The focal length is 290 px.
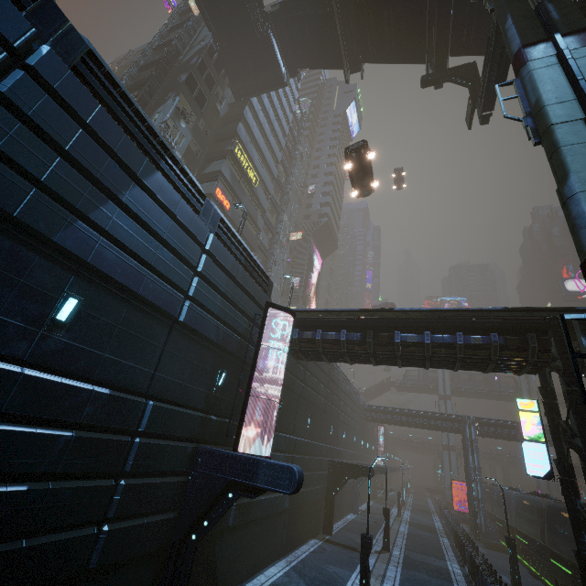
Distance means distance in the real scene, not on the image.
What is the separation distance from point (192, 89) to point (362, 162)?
60.0 ft

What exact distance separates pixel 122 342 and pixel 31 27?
678 cm

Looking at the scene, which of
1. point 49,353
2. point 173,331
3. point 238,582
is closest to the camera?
point 49,353

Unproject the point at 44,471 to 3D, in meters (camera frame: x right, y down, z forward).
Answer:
(-4.87, 3.49, 5.74)

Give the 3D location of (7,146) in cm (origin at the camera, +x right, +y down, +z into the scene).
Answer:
(-521, -268, 535)

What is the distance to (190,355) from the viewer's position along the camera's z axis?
390 inches

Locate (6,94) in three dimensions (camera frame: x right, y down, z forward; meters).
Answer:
(-5.23, -3.63, 5.36)

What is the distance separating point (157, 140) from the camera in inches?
361

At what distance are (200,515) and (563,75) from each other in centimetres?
1741

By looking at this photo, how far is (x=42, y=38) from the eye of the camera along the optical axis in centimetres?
629

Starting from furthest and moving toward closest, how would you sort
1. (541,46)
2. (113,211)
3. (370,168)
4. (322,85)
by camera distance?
(322,85) → (370,168) → (541,46) → (113,211)

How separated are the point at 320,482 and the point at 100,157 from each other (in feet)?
78.3

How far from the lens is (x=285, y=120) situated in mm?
42594

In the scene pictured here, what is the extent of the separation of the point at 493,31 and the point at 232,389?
22.3 meters

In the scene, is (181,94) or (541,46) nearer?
(541,46)

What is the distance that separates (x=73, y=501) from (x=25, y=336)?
3651mm

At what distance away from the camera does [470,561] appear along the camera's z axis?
18062 mm

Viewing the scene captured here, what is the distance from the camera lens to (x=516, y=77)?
34.2 ft

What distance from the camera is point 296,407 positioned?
1848 centimetres

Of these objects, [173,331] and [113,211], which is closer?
[113,211]

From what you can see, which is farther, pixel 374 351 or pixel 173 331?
pixel 374 351

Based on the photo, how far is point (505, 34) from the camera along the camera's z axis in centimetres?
1157

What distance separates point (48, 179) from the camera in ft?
19.5
